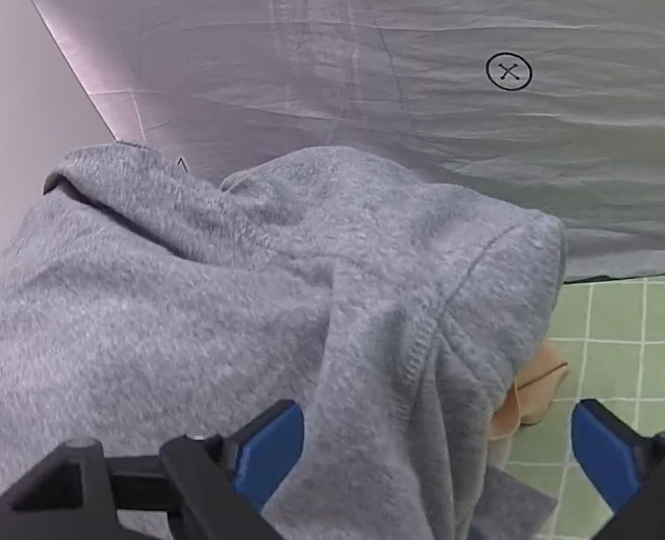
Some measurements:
distance from camera to pixel (375,92), in metres?

Maybe 0.402 meters.

distance from camera to pixel (141,90), in metres?

Maybe 0.537 meters.

distance from camera to pixel (647,274), in metres?

Maybe 0.356 meters.

distance from camera to pixel (457,43), in metres?

Maybe 0.339 meters.

